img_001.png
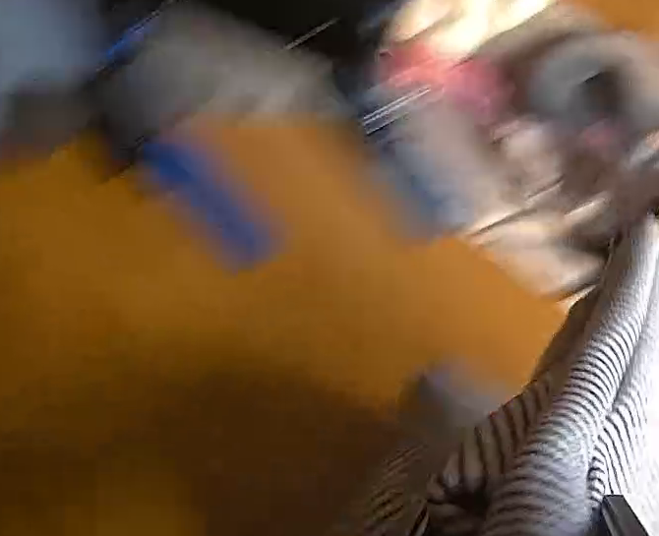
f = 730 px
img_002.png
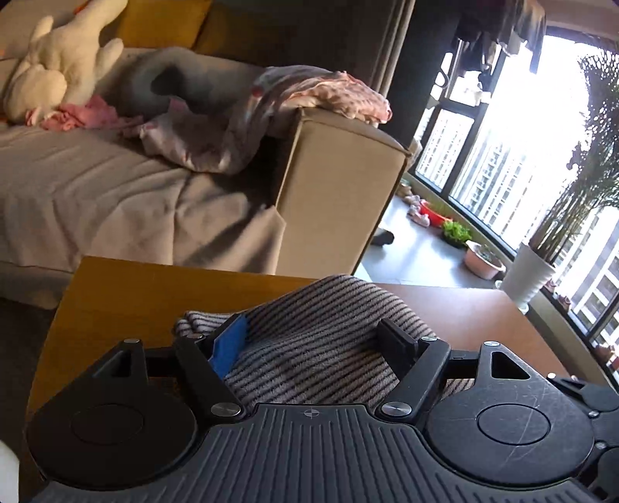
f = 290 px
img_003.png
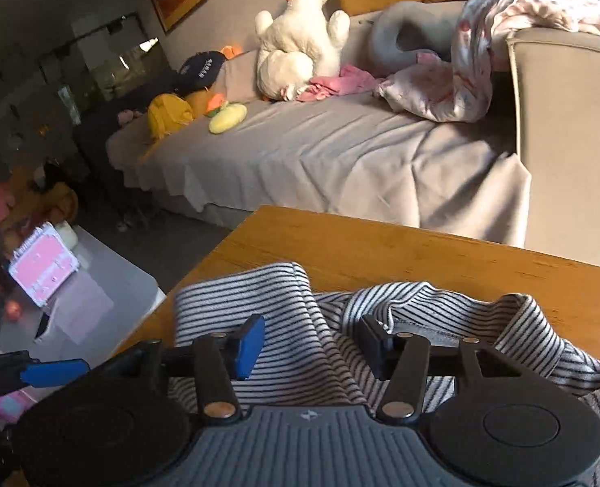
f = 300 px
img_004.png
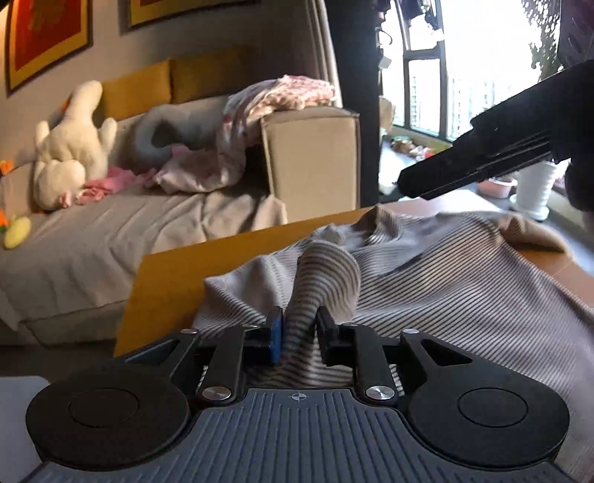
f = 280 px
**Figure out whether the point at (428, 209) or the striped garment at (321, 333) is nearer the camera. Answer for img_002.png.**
The striped garment at (321, 333).

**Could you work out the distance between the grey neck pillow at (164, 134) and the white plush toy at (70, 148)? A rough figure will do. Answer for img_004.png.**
0.44 m.

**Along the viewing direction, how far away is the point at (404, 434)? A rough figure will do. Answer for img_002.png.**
0.05 m.

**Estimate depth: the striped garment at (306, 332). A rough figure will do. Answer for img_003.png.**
0.14 m.

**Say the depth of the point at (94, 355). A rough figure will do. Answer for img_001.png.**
0.28 m.

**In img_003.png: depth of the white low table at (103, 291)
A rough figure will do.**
0.57 m.

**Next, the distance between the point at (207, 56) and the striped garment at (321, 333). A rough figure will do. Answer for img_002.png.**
1.06 m.

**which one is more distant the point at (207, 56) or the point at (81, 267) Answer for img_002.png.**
The point at (207, 56).

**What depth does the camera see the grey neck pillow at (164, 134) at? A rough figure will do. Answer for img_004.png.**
0.99 m.

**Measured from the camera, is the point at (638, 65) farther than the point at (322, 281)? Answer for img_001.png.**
Yes.

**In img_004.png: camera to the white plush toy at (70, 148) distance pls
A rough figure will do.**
0.82 m.

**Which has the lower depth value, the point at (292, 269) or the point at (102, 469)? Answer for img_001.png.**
The point at (102, 469).

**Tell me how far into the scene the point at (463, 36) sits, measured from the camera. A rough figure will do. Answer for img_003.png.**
0.35 m.

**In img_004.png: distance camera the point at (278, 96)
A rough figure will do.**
0.62 m.

